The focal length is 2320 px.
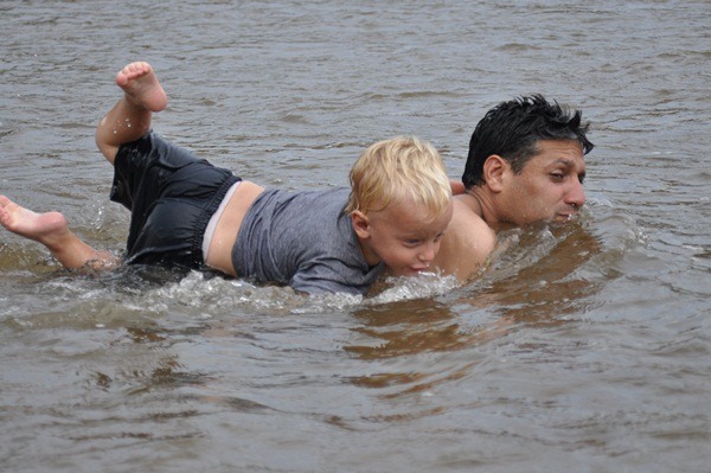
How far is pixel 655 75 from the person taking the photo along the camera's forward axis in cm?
1906

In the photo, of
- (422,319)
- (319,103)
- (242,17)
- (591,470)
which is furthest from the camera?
(242,17)

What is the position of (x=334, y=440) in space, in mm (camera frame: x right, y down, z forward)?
(-55, 543, 6184)

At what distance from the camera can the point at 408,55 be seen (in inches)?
848

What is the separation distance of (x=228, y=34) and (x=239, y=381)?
57.1ft

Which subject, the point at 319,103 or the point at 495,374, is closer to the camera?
the point at 495,374

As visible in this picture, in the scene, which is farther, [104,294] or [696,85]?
[696,85]

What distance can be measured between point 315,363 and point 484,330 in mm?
874

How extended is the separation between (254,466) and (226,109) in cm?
1226

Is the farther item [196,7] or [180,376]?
[196,7]

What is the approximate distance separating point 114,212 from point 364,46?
31.4ft

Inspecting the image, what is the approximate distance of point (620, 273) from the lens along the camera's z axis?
9523 millimetres

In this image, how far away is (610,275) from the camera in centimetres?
948

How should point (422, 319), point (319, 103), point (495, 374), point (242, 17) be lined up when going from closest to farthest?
point (495, 374), point (422, 319), point (319, 103), point (242, 17)

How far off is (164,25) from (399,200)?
17.1 m

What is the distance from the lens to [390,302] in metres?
9.13

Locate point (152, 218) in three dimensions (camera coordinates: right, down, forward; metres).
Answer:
(-0.88, -0.08, 10.09)

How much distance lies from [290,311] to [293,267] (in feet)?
2.17

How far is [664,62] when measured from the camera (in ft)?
65.3

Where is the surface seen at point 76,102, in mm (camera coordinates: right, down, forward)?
(-2228, -1069, 18531)

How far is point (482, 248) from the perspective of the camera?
32.1 ft

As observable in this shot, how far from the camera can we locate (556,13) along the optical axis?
83.4 ft

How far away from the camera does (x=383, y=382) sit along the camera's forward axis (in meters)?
7.07
